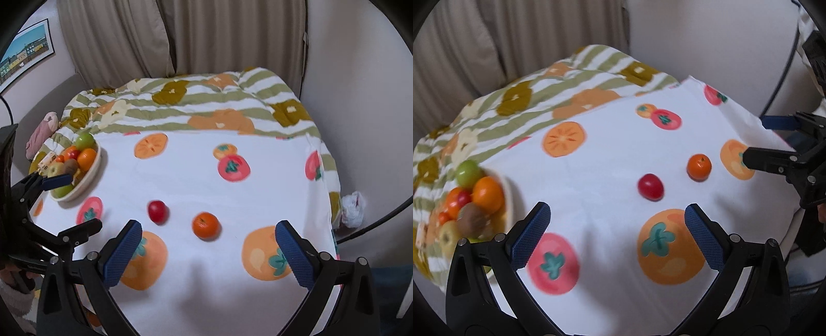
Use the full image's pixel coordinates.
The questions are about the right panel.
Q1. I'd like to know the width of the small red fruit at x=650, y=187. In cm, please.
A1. Around 3.8 cm across.

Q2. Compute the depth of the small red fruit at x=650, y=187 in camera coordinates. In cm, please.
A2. Maybe 18.8 cm.

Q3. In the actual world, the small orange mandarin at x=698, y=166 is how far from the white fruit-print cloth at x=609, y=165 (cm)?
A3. I'd say 12.9 cm.

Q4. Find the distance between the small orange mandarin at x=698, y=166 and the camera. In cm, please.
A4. I'd estimate 19.5 cm.

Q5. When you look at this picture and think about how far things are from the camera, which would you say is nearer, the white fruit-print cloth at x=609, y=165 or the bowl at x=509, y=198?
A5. The bowl is closer.

